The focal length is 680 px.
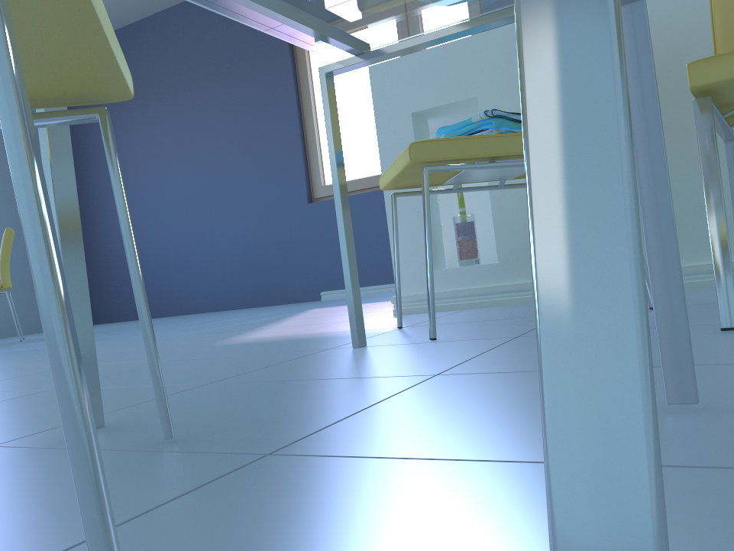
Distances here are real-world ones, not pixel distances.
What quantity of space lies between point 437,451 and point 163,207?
546 cm

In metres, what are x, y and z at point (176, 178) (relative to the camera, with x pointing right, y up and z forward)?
(-1.56, 0.80, 5.54)

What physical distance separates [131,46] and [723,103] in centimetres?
556

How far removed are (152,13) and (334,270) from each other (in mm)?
2706

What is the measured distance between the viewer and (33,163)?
0.98 ft

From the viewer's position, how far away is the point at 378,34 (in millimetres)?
1253

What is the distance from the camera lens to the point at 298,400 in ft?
2.64

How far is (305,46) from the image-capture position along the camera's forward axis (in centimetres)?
127

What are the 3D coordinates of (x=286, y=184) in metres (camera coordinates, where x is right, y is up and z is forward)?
(-0.60, 0.67, 5.01)

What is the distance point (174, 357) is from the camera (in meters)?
1.63

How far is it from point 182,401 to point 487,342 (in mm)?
515

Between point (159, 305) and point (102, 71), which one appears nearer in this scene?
point (102, 71)

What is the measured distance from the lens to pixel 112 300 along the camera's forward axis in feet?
19.7

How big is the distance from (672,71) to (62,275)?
1774 mm

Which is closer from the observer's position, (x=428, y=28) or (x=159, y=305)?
(x=428, y=28)

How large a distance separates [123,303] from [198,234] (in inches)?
42.3

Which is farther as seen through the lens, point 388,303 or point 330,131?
point 388,303

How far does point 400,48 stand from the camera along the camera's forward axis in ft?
4.04

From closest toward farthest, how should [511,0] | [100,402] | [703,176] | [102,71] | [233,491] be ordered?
1. [233,491]
2. [102,71]
3. [100,402]
4. [703,176]
5. [511,0]

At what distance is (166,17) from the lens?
5495 millimetres

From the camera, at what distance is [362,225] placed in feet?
15.5

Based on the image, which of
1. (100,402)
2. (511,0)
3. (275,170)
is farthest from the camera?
(275,170)

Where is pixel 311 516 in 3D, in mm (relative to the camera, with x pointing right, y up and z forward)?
(-33, -142, 400)
